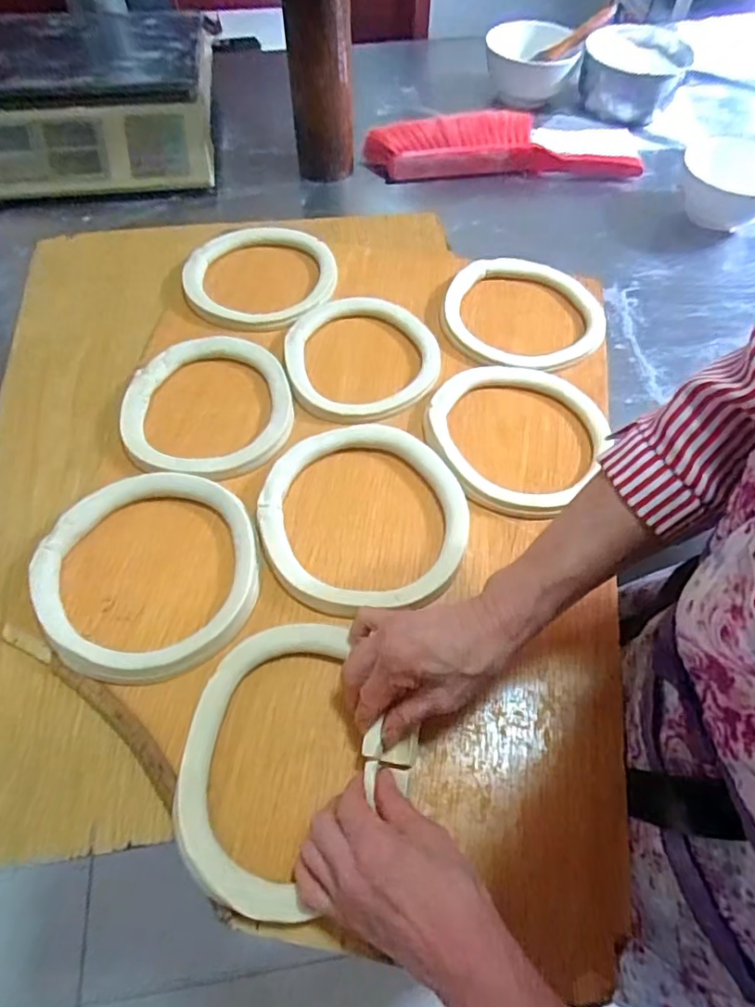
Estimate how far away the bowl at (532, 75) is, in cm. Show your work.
Endpoints: (485, 52), (582, 52)
Physical span ≈ 15.6 cm
Apparent span = 582 − 485 = 97 px
Focal length ≈ 580 px
Depth = focal length × physical span ÷ apparent span = 580 × 15.6 ÷ 97 = 93.3 cm
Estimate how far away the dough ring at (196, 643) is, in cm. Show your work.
Endpoints: (28, 578), (259, 578)
Physical span ≈ 19.5 cm
Apparent span = 259 − 28 = 231 px
Depth = focal length × physical span ÷ apparent span = 580 × 19.5 ÷ 231 = 49.0 cm
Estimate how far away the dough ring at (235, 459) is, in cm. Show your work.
Endpoints: (119, 410), (294, 410)
Physical span ≈ 18.0 cm
Apparent span = 294 − 119 = 175 px
Depth = focal length × physical span ÷ apparent span = 580 × 18.0 ÷ 175 = 59.7 cm
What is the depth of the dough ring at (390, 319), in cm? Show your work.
Endpoints: (283, 358), (441, 358)
Physical span ≈ 17.3 cm
Apparent span = 441 − 283 = 158 px
Depth = focal length × physical span ÷ apparent span = 580 × 17.3 ÷ 158 = 63.5 cm
